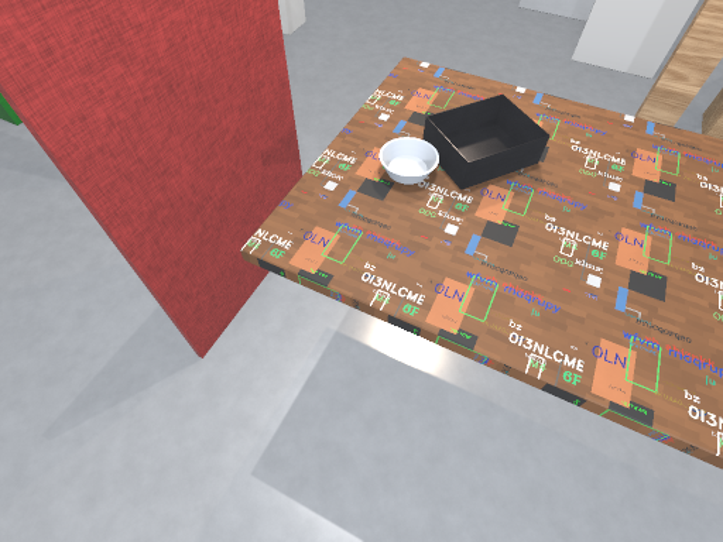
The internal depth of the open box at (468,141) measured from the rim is 5.9 cm.
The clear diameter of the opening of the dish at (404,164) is 9.6 cm.
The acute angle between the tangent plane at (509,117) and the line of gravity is 0 deg.
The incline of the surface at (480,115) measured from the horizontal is 90 deg.
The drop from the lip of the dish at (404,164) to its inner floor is 2.7 cm.
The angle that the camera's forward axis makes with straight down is 35 deg.
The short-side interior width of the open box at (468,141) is 13.4 cm.
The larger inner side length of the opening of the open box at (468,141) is 16.5 cm.
